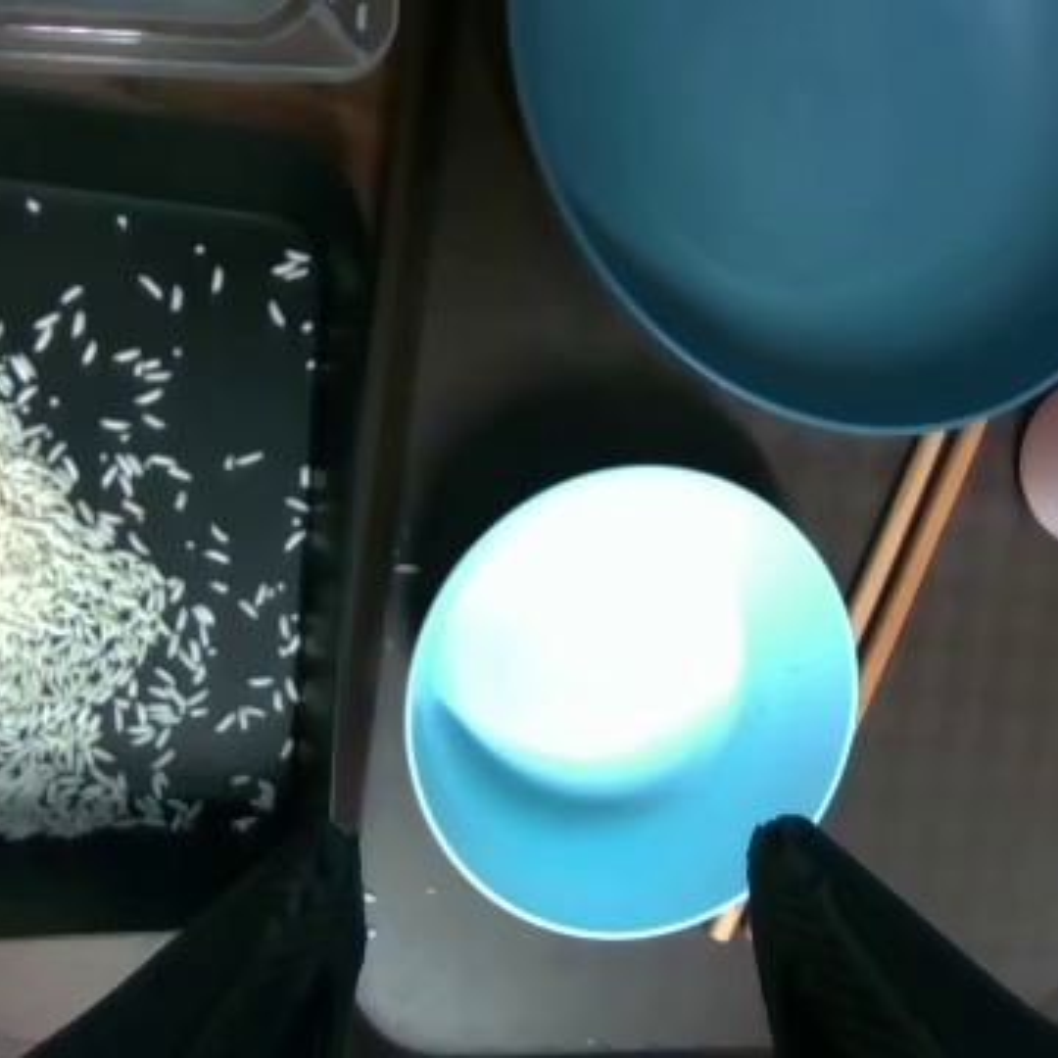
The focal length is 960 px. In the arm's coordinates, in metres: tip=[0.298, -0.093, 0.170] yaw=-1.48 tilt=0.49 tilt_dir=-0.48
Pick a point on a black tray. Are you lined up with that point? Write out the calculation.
Black tray: pixel (1021, 789)
Where the gripper would land: (366, 623)
Gap right in the picture ≈ 0.222 m
Gap up in the picture ≈ -0.065 m
Picture right, in the arm's axes = (cos(yaw), sin(yaw)) = (cos(-1.48), sin(-1.48)) = (0.091, -0.996)
Picture up, in the arm's axes = (-sin(yaw), cos(yaw)) = (0.996, 0.091)
Move = gap right · picture right + gap up · picture up = 0.222 · (0.091, -0.996) + (-0.065) · (0.996, 0.091) = (-0.045, -0.227) m
Goal = tip + move = (0.298, -0.093) + (-0.045, -0.227) = (0.253, -0.320) m
Distance to move = √((-0.045)² + (-0.227)²) = 0.231 m
Lined up (within 0.02 m)? 0.231 ≥ 0.02, so no
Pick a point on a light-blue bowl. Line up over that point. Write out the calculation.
Light-blue bowl: pixel (595, 812)
Where the gripper would land: (366, 623)
Gap right in the picture ≈ 0.065 m
Gap up in the picture ≈ -0.058 m
Picture right, in the arm's axes = (cos(yaw), sin(yaw)) = (cos(-1.48), sin(-1.48)) = (0.091, -0.996)
Picture up, in the arm's axes = (-sin(yaw), cos(yaw)) = (0.996, 0.091)
Move = gap right · picture right + gap up · picture up = 0.065 · (0.091, -0.996) + (-0.058) · (0.996, 0.091) = (-0.052, -0.070) m
Goal = tip + move = (0.298, -0.093) + (-0.052, -0.070) = (0.246, -0.163) m
Distance to move = √((-0.052)² + (-0.070)²) = 0.087 m
Already lined up (within 0.02 m)? 0.087 ≥ 0.02, so no
